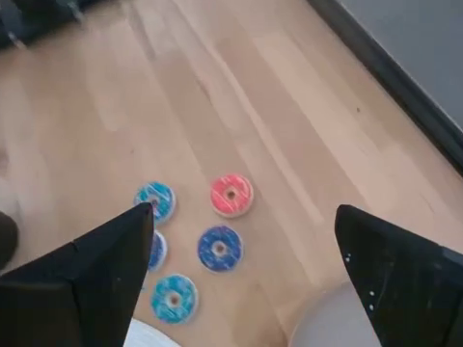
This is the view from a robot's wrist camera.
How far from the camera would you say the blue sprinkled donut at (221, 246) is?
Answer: 33.1 cm
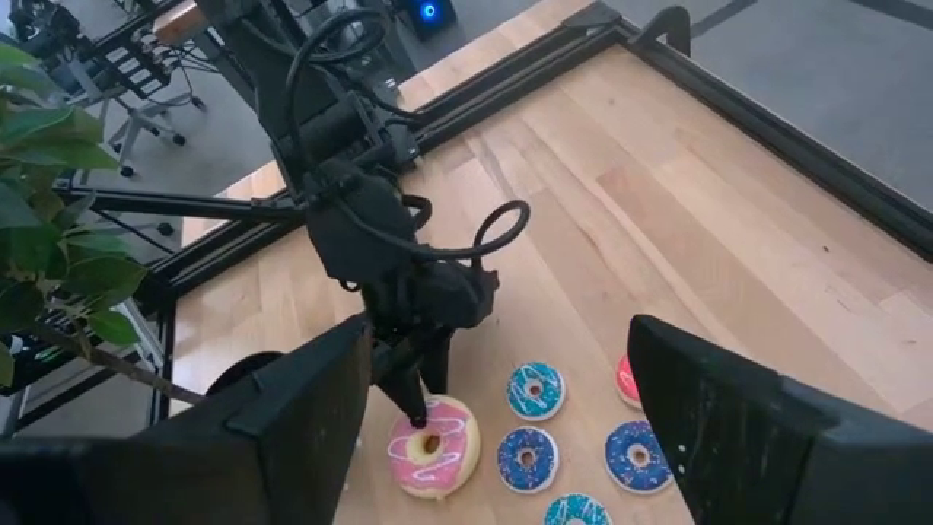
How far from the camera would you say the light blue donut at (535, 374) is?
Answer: 40.3 cm
